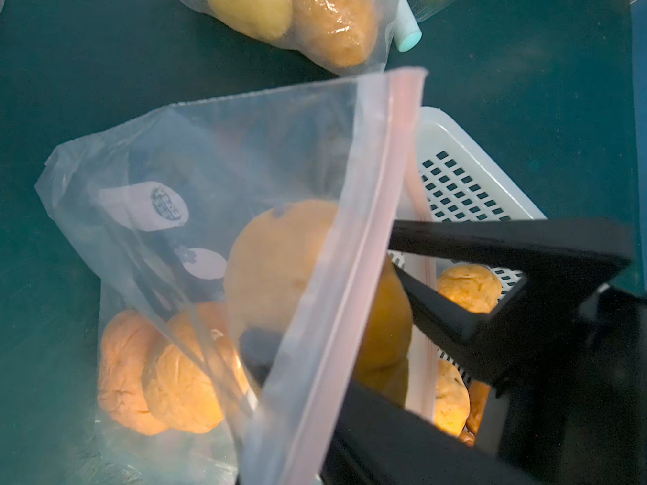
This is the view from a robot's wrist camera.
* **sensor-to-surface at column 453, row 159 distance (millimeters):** 280
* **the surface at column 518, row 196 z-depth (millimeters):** 294
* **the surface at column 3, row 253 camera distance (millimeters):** 202
